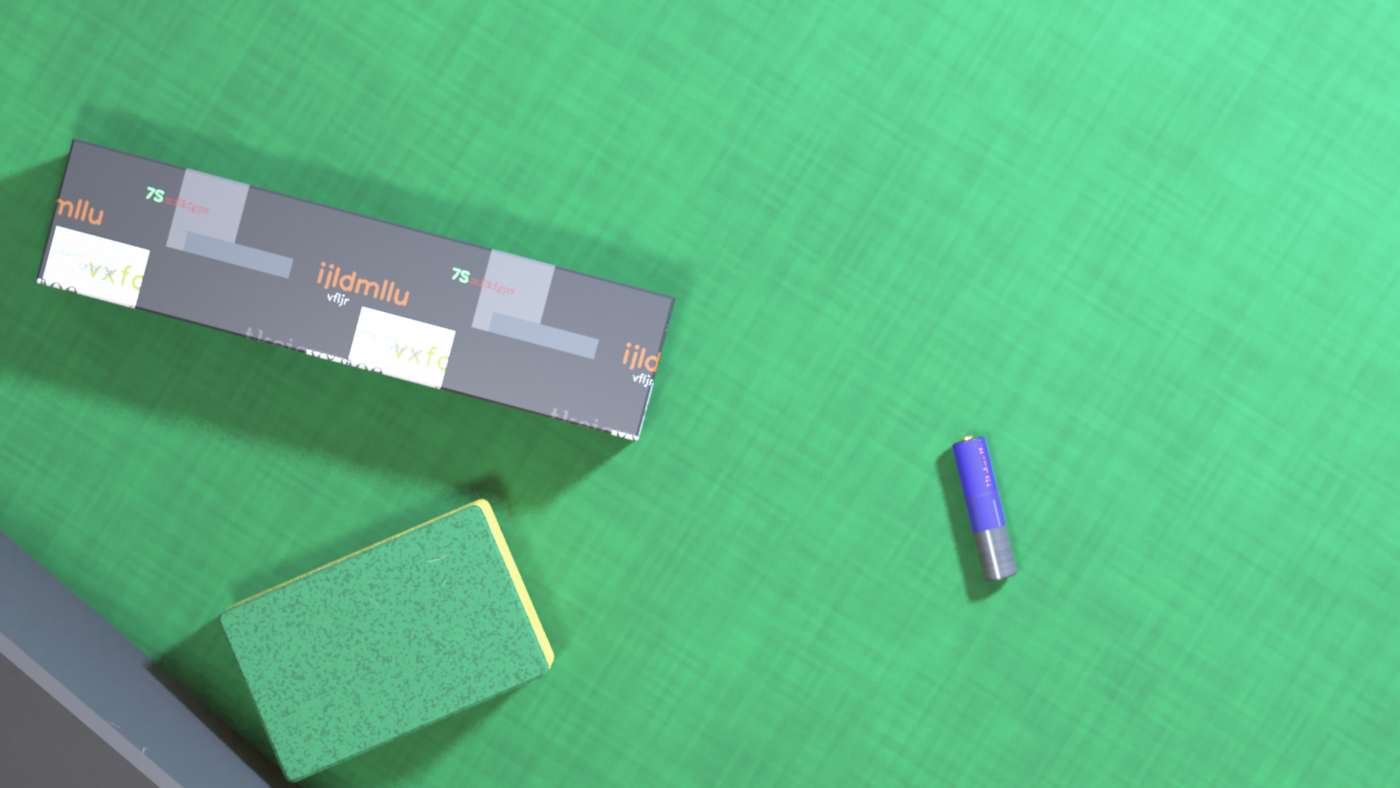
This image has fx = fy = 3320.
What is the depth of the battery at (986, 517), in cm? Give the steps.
Actual span ≈ 4.6 cm
Endpoints: (967, 436), (1001, 578)
Span in pixels = √((1001 - 967)² + (578 - 436)²) = 146 px
Depth = focal length × actual span / span in pixels = 3320 × 4.6 / 146 = 104.6 cm
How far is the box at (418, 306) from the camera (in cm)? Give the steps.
Actual span ≈ 18.8 cm
Endpoints: (54, 210), (656, 369)
Span in pixels = √((656 - 54)² + (369 - 210)²) = 623 px
Depth = focal length × actual span / span in pixels = 3320 × 18.8 / 623 = 100.2 cm
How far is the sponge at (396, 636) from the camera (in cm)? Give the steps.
Actual span ≈ 8.9 cm
Endpoints: (251, 698), (522, 583)
Span in pixels = √((522 - 251)² + (698 - 583)²) = 294 px
Depth = focal length × actual span / span in pixels = 3320 × 8.9 / 294 = 100.5 cm
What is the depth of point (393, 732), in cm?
100.0
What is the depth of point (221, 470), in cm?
103.8
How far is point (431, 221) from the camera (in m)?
1.04
